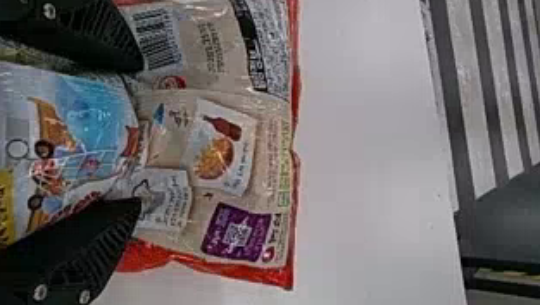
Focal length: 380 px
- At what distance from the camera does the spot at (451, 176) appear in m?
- ~2.28 meters
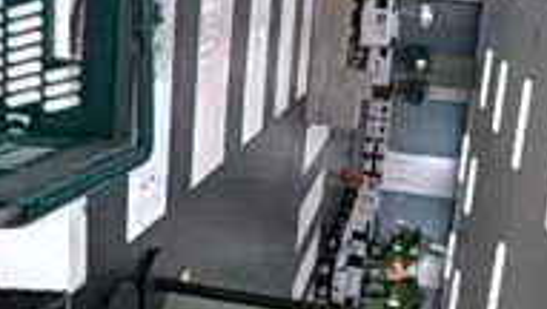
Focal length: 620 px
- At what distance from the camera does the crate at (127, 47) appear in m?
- ~0.36 meters
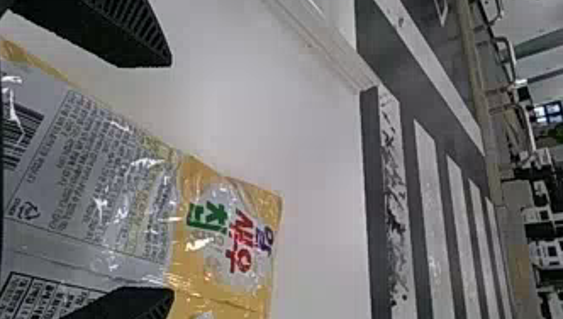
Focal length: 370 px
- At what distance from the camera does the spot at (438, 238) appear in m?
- ~3.12 meters
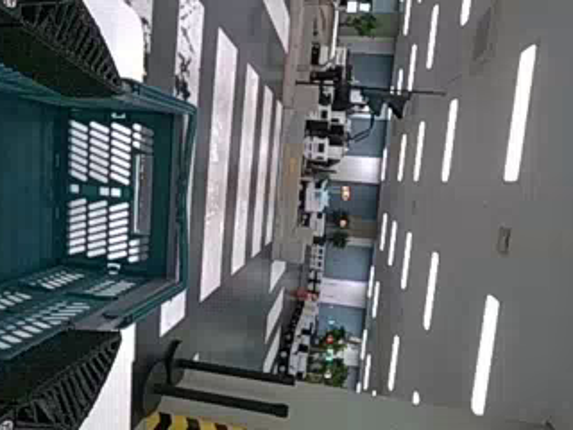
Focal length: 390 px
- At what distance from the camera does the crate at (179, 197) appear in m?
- ~0.40 meters
